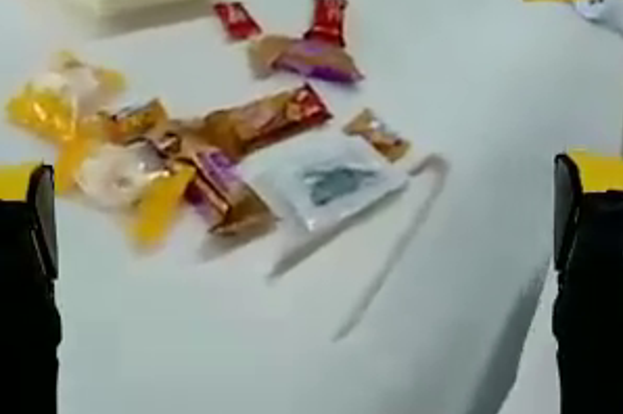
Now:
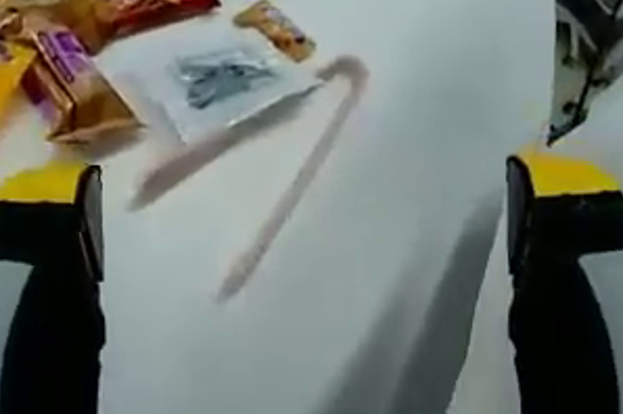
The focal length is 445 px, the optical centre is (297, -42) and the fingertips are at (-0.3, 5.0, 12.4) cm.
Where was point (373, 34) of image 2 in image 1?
[457, 126]
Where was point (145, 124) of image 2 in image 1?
[279, 218]
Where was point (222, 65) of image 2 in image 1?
[336, 170]
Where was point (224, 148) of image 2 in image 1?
[339, 233]
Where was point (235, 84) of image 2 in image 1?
[347, 185]
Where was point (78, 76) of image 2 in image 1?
[230, 186]
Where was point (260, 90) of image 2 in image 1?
[366, 189]
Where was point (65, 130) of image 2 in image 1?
[222, 225]
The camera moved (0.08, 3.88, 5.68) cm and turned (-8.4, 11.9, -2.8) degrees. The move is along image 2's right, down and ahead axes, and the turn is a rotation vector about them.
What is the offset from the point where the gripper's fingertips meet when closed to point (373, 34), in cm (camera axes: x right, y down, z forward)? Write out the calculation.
Match in image 1: (457, 126)
Lens distortion: too large to triangulate
Depth ≈ 28.6 cm
Right of the camera ≈ 5.0 cm
Down from the camera ≈ 5.0 cm
Offset = (right, down, depth) - fingertips = (5.0, 5.0, 28.6) - (-0.3, 5.0, 12.4) = (5.3, 0.0, 16.2) cm
Would closing now pinch that exact spot? no
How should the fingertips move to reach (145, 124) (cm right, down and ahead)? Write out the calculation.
Match in image 1: (279, 218)
Lens distortion: too large to triangulate
Depth ≈ 16.0 cm
Right of the camera ≈ -6.0 cm
Down from the camera ≈ 6.6 cm
Offset = (right, down, depth) - fingertips = (-6.0, 6.6, 16.0) - (-0.3, 5.0, 12.4) = (-5.7, 1.6, 3.6) cm
Would closing now pinch that exact spot? no
